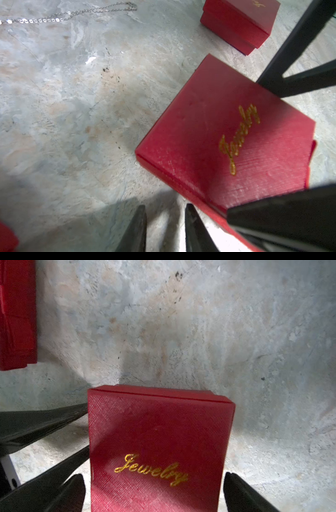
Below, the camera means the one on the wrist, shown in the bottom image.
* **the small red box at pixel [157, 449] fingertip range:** 1 in
